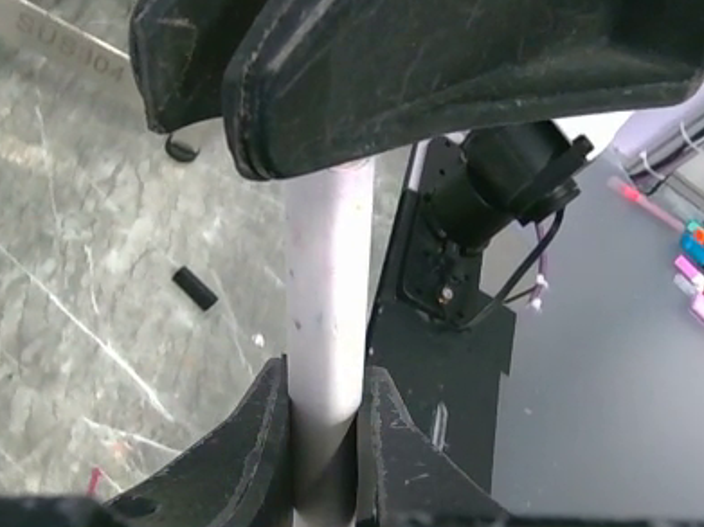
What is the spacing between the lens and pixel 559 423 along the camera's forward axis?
56.0cm

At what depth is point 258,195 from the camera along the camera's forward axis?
522 mm

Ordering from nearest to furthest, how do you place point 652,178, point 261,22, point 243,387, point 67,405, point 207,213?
point 261,22 < point 67,405 < point 243,387 < point 207,213 < point 652,178

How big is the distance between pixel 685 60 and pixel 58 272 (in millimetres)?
378

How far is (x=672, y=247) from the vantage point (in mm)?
807

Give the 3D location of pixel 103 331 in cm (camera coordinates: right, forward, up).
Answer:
(-14.3, 40.7, -4.0)

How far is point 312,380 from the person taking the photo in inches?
4.27

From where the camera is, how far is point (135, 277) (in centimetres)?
43.6

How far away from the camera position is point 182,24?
0.076 metres

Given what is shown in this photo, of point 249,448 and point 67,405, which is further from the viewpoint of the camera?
point 67,405

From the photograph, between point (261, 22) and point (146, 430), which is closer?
point (261, 22)

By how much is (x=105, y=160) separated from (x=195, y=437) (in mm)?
194

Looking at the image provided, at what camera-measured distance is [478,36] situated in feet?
0.276

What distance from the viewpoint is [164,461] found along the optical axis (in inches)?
15.21

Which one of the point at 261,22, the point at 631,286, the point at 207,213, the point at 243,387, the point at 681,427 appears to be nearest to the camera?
the point at 261,22

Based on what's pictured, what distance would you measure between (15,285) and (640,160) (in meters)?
0.703

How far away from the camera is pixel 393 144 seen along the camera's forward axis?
8.1cm

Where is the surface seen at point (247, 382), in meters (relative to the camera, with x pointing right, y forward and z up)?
(-0.065, 0.439, -0.075)

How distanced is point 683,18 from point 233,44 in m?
0.068

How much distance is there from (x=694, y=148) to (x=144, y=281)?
2.111 ft

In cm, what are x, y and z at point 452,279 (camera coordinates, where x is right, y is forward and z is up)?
(8.2, 57.0, -1.4)

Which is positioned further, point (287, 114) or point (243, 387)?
point (243, 387)

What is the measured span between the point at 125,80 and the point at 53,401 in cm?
19.9
